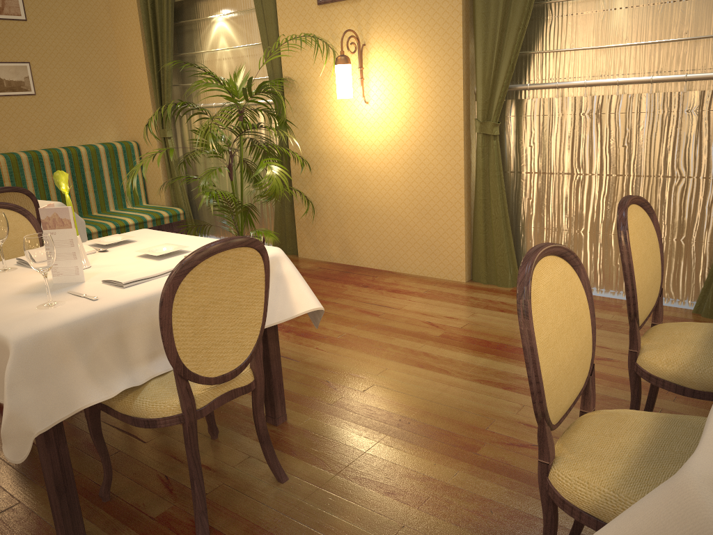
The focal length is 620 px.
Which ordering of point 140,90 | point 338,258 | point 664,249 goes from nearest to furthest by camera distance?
1. point 664,249
2. point 338,258
3. point 140,90

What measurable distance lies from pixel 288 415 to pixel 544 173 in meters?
2.42

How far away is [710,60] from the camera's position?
11.1ft

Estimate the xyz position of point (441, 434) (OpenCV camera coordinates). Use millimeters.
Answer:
(346, 676, 2502)

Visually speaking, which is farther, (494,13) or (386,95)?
(386,95)

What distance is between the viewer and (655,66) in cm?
356

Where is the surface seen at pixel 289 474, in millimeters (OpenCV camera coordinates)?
(-250, 770, 2295)

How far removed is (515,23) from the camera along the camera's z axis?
12.4 ft

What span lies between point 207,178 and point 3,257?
7.10 feet

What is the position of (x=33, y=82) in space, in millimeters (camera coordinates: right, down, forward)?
(-3008, -1723, 5756)

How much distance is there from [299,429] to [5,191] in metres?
2.32

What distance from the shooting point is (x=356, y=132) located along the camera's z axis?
4716 mm

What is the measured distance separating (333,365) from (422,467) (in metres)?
1.02

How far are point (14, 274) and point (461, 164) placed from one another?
285 cm

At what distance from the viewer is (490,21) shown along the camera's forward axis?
12.7 feet

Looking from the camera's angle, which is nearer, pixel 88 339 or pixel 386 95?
pixel 88 339

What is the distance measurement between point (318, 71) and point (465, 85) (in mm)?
1270

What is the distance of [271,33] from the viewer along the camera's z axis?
502 centimetres

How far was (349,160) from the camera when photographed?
4823 millimetres

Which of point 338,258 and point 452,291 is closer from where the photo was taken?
point 452,291

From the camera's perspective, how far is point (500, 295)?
13.5 feet

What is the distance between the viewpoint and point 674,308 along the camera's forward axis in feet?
12.1

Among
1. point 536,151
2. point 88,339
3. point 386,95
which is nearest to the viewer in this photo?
point 88,339
